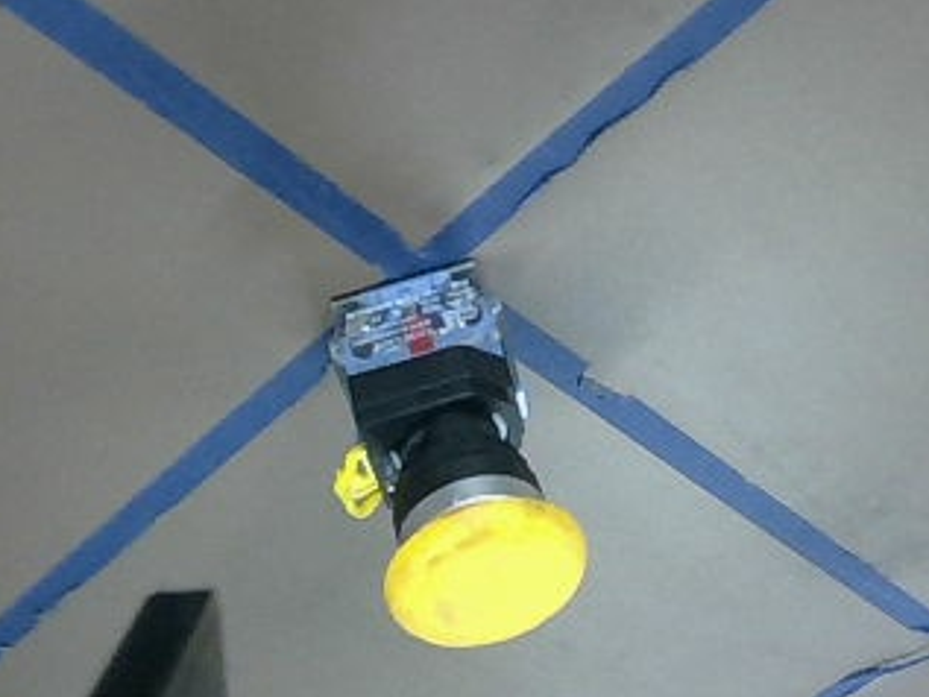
Before I do anything, I need to know how wide the yellow cap at [485, 572] is.
Answer:
3.5 centimetres
What's the depth to the yellow cap at [485, 572]?
Answer:
23.4 centimetres
